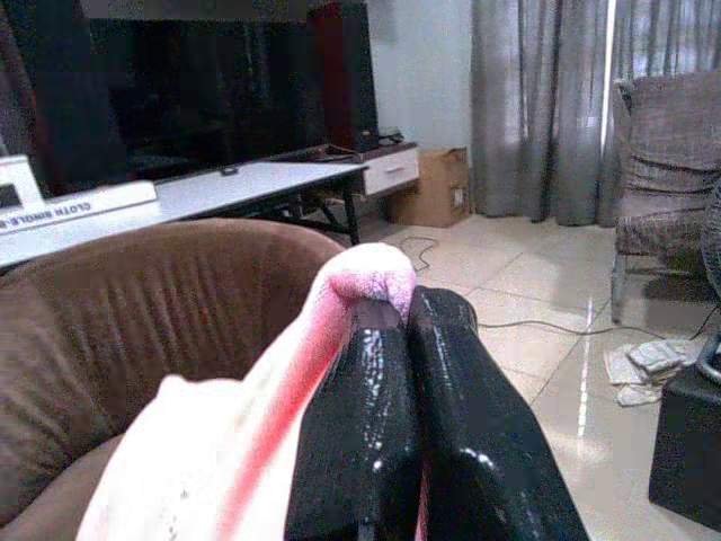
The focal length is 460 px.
Q1. How far does the surface at column 34, row 441 sit from the surface at column 399, row 312?
A: 135.2 cm
B: 198.8 cm
C: 91.9 cm
D: 292.4 cm
A1. C

Q2. How far does the surface at column 43, row 466 sit from the surface at column 20, row 203?
A: 101.4 cm
B: 217.7 cm
A2. A

Q3. How far does the surface at column 255, row 415 sit from the surface at column 425, row 386?
A: 10.3 cm
B: 5.3 cm
A3. B

Q4. Checking: how far is the surface at column 34, row 441 from my camera right now?
A: 76.8 cm
B: 125.5 cm
A4. A

Q5. depth of the surface at column 43, row 466
A: 216.1 cm
B: 129.4 cm
C: 360.7 cm
D: 77.5 cm
A5. D

